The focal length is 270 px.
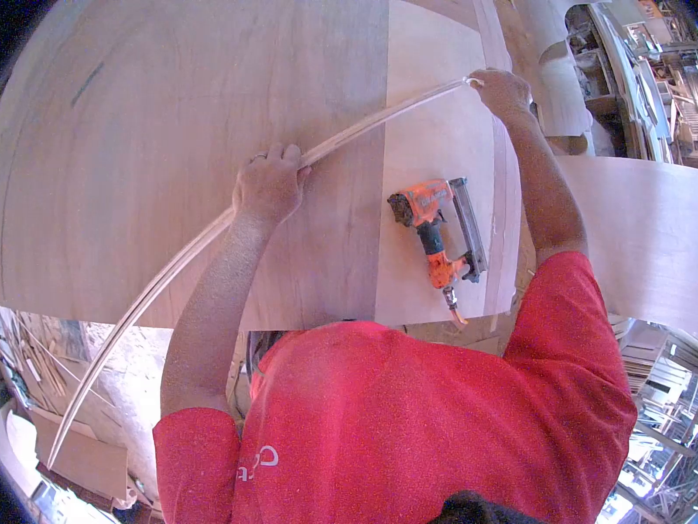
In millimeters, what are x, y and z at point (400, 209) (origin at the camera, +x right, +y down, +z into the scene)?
(86, -88, 440)

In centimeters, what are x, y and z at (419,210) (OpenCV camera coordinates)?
(11.5, -8.6, 42.7)

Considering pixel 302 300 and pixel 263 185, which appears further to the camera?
pixel 302 300

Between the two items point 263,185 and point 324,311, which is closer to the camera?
point 263,185

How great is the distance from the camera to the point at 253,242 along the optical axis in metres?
0.331

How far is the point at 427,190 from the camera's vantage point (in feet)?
1.396

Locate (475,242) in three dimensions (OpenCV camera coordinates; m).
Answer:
(0.257, -0.041, 0.502)

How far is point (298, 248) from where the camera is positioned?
0.454 meters

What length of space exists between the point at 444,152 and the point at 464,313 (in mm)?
357

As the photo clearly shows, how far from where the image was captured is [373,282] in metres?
0.491

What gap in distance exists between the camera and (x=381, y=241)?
1.590ft

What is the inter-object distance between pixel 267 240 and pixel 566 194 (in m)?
0.428

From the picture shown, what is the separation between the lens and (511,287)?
585 mm

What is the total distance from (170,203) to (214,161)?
0.105 meters

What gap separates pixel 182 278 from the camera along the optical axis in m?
0.406

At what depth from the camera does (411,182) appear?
1.587ft

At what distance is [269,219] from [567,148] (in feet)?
7.845

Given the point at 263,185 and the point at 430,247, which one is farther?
the point at 430,247

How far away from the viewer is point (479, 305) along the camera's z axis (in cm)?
56.2

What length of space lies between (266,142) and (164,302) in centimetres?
33.1

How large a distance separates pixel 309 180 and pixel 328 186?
0.112ft
